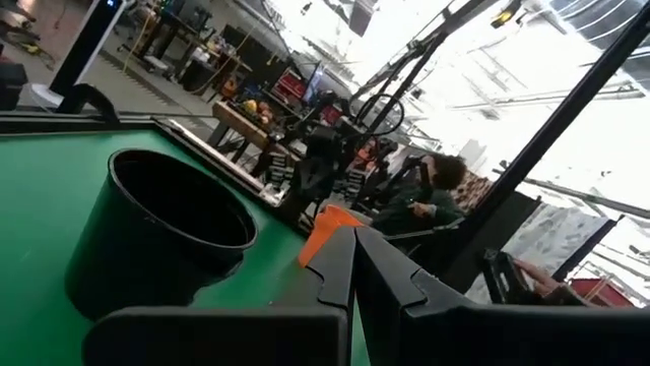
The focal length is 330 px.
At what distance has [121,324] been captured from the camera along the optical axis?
0.035 m

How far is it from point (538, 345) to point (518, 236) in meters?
3.513

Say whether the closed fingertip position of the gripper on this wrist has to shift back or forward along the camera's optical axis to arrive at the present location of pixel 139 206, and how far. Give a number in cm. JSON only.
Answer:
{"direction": "forward", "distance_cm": 12.7}

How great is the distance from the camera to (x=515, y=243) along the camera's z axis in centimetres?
301.4

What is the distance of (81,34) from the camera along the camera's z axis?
2.417 m

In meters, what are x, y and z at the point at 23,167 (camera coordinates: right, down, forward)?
(-0.345, -0.021, 0.371)

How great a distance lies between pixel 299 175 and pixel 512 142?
435.1 centimetres

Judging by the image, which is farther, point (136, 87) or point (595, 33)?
point (136, 87)

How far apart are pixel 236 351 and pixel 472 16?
9.919 feet

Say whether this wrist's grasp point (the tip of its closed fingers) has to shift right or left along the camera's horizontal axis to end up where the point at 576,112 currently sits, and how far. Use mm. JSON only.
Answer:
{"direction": "right", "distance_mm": 531}

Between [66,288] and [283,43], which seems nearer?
[66,288]

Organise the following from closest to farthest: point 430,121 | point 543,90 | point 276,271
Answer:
point 276,271, point 543,90, point 430,121

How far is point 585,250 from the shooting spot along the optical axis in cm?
227.8

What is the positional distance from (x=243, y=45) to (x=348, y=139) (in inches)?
185.93

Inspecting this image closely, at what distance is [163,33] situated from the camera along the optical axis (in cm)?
476.8

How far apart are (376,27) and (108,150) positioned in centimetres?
432.9

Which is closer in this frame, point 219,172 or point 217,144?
point 219,172

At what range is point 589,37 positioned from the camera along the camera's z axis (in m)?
2.536

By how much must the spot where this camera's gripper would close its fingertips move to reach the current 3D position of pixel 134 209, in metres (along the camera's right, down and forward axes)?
(-0.150, -0.002, 0.128)

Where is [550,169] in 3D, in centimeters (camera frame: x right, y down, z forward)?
(256.2, -19.1, 373.3)

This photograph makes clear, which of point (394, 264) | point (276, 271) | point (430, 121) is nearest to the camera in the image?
point (394, 264)

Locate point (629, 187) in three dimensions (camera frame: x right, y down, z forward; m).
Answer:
(2.804, 0.014, 3.021)

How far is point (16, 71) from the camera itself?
162.0cm

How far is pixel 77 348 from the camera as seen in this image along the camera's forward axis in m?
0.245

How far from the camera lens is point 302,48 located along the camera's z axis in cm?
460.5

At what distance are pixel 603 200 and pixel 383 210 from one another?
8.770 feet

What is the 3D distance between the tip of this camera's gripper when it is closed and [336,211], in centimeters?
58.7
